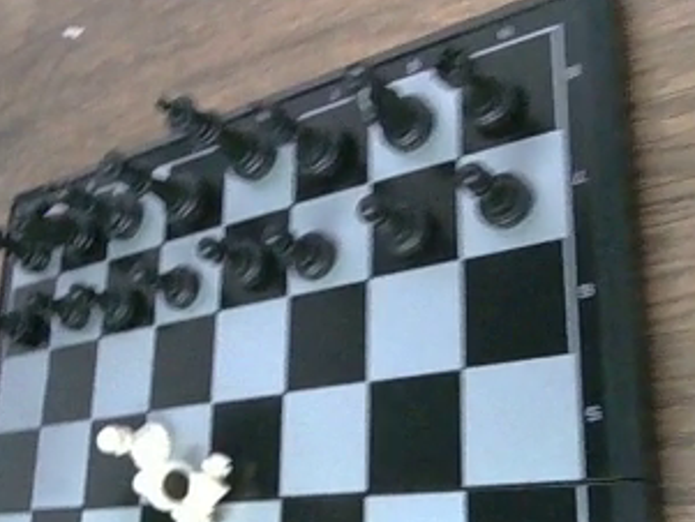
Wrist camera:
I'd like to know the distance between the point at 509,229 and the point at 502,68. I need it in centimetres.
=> ~5.2 centimetres.
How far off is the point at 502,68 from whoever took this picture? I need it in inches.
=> ~10.6 inches.
